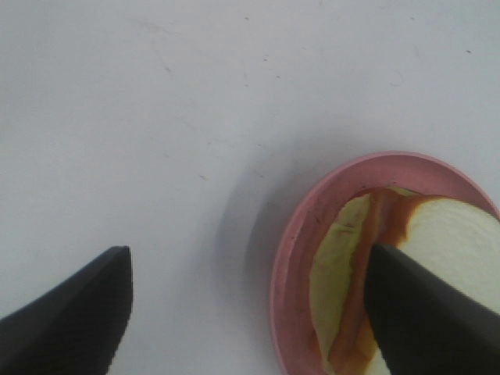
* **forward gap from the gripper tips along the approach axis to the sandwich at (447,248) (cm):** 12.5
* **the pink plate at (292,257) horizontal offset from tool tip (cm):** 3.3 right
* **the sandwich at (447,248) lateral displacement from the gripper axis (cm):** 13.5 right
